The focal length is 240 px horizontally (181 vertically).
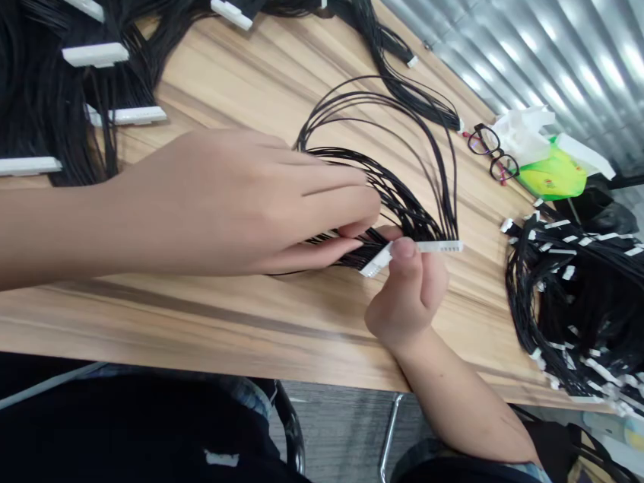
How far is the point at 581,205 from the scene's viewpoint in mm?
469

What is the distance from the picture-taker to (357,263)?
14.3 centimetres

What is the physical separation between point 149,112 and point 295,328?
22.9 centimetres

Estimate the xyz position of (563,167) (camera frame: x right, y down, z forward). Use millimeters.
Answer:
(403, -163, 386)

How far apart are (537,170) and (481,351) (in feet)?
1.288

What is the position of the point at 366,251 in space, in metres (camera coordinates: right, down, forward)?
(0.028, 0.008, 0.146)

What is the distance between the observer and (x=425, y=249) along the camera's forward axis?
136mm

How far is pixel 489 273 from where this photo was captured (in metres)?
0.344

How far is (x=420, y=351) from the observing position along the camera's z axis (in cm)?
17.4

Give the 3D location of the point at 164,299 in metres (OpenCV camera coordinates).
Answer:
(-0.104, 0.051, 0.162)

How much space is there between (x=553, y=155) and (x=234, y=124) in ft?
1.576

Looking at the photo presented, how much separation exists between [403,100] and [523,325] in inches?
17.79

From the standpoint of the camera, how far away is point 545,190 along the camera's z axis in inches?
16.78

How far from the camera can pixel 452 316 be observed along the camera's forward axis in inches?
11.38

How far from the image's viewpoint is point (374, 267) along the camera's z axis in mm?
137

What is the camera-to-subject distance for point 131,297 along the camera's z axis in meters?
0.155
